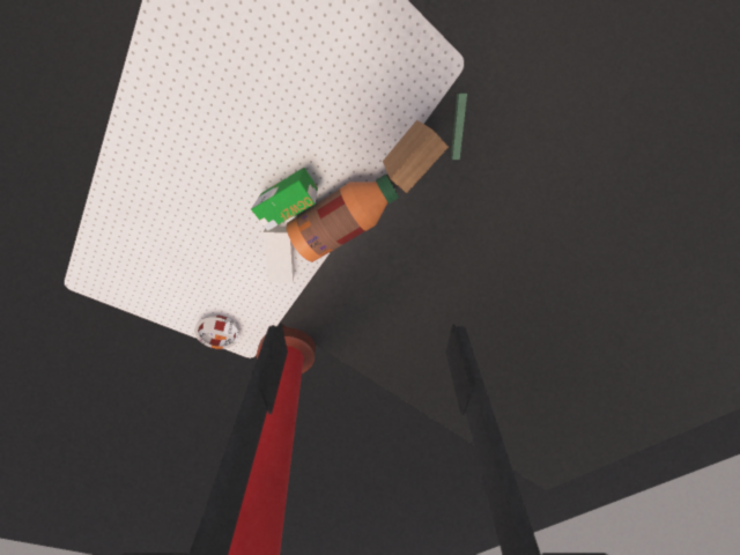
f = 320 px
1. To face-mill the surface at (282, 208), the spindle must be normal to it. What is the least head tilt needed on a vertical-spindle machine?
around 0°
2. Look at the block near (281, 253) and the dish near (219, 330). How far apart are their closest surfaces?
around 4 inches
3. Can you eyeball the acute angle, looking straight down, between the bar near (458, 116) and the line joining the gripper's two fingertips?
around 87°
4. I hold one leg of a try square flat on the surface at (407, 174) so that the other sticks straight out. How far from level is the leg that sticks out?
around 90°
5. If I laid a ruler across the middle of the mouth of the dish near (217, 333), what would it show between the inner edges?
around 2 inches
